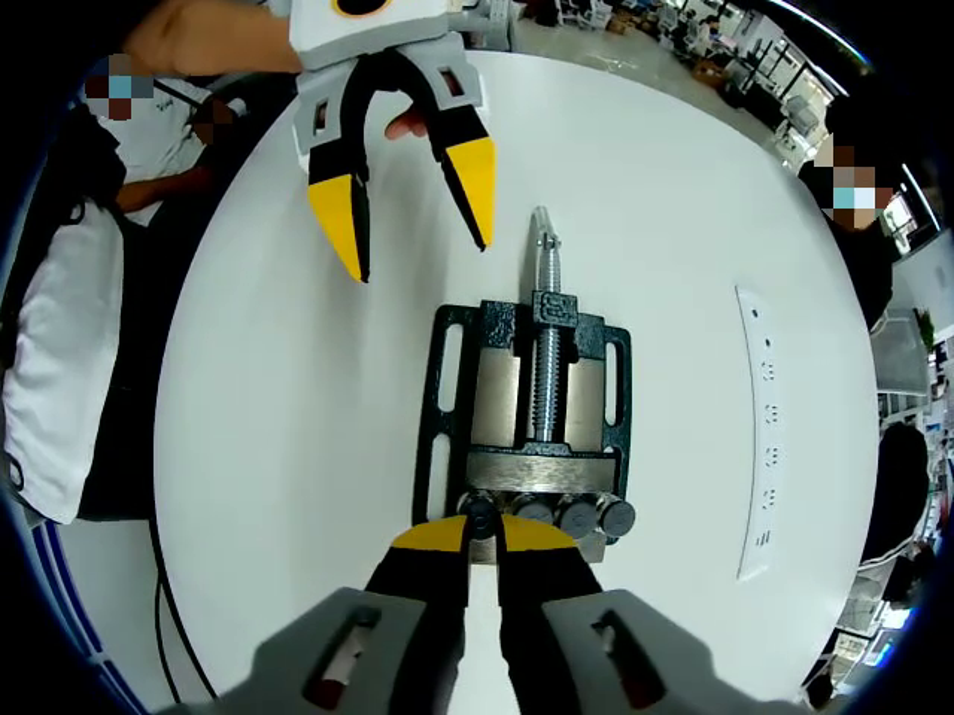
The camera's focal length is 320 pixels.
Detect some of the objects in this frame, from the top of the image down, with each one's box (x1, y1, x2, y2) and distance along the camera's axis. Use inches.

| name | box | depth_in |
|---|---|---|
| black cylindrical knob | [459, 492, 498, 541] | 5.0 |
| black cylindrical knob | [510, 493, 555, 524] | 5.1 |
| black cylindrical knob | [556, 495, 598, 539] | 5.1 |
| black cylindrical knob | [596, 495, 636, 538] | 5.1 |

